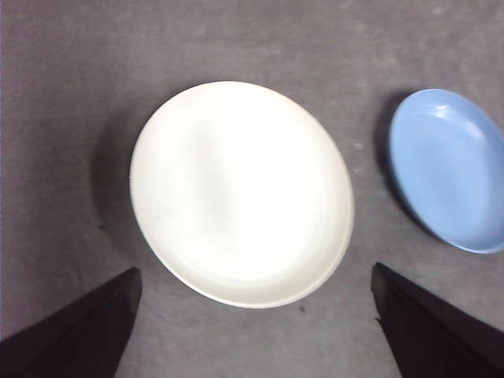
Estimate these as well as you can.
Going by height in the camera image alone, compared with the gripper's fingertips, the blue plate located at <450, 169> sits higher.
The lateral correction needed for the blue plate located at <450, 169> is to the right.
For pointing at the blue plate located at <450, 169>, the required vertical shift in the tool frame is down.
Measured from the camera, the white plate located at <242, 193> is 13.1 inches away.
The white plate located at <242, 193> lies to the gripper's left.
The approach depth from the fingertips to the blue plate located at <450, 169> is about 12.4 inches.
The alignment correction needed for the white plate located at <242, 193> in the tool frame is 0.6 inches left and 1.9 inches down.
